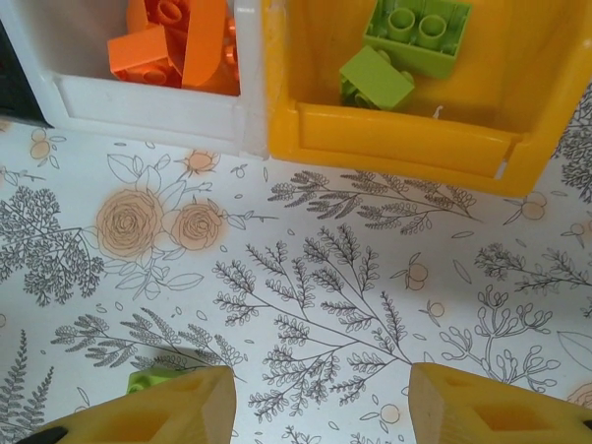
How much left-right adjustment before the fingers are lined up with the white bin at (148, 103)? Approximately 8.2 centimeters left.
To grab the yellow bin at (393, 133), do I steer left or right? For the yellow bin at (393, 133), it's right.
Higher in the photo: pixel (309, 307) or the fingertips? In the photo, pixel (309, 307) appears higher than the fingertips.
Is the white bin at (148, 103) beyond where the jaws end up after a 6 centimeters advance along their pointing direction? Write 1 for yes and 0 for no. 1
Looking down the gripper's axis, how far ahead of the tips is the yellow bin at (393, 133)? 9.7 centimeters along the approach axis.
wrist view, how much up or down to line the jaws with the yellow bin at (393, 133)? Go 4.2 centimeters up.
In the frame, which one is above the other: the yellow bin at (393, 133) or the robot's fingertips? The yellow bin at (393, 133) appears above the robot's fingertips in the frame.
